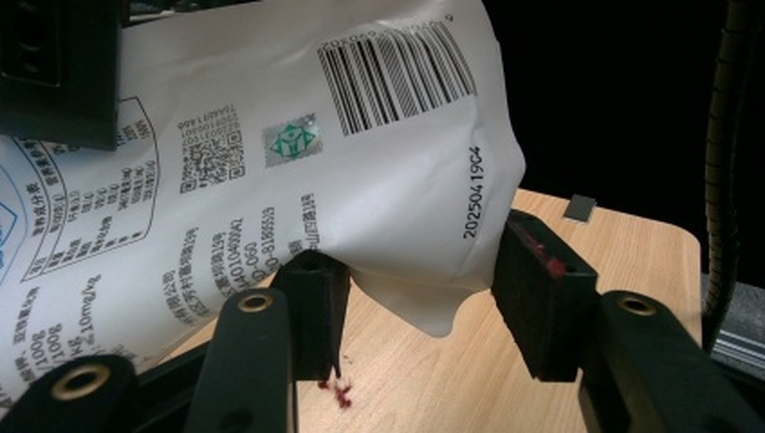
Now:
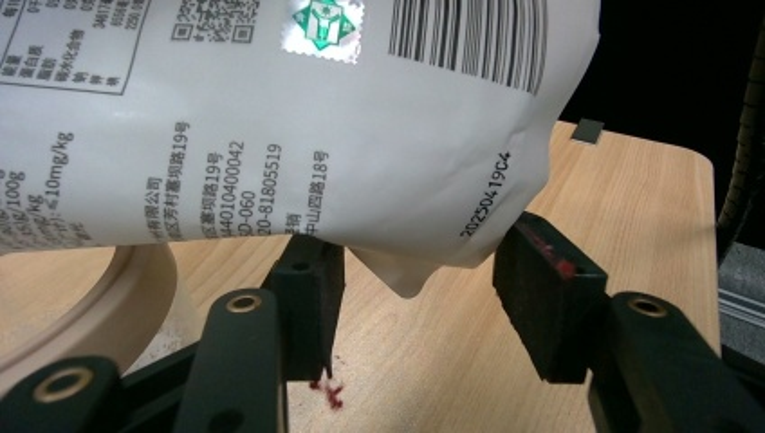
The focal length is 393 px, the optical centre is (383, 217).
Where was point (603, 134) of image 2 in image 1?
[594, 211]
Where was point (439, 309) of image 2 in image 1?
[434, 410]
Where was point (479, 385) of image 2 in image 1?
out of view
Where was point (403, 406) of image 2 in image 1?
out of view
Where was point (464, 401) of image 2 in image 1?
out of view
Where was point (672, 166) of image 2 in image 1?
[660, 246]
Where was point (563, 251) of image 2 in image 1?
on the gripper
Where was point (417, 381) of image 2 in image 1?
out of view
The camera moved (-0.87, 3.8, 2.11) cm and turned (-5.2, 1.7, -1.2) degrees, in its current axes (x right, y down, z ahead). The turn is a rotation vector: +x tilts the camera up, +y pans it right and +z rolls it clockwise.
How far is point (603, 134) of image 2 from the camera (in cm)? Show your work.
Match in image 1: (594, 211)
Lens distortion: small
With the camera's turn undone = (594, 211) rotated by (5.2, -1.7, 1.2) degrees = (581, 180)
Shift in y = 180 - 134 = 46 px
Pixels from centre = 180 - 217 = -37 px
Depth = (focal length * move down - pixels from centre * move ahead) / shift = (393 * 3.8 - (-37) * 2.11) / 46 = (1493.4 - (-78.07)) / 46 = 1571.47 / 46 = 34.2 cm
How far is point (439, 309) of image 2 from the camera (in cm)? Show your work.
Match in image 1: (434, 410)
Lens distortion: small
With the camera's turn undone = (434, 410) rotated by (5.2, -1.7, 1.2) degrees = (417, 368)
Shift in y = 368 - 309 = 59 px
Pixels from centre = 368 - 217 = 151 px
Depth = (focal length * move down - pixels from centre * move ahead) / shift = (393 * 3.8 - 151 * 2.11) / 59 = (1493.4 - 318.61) / 59 = 1174.79 / 59 = 19.9 cm
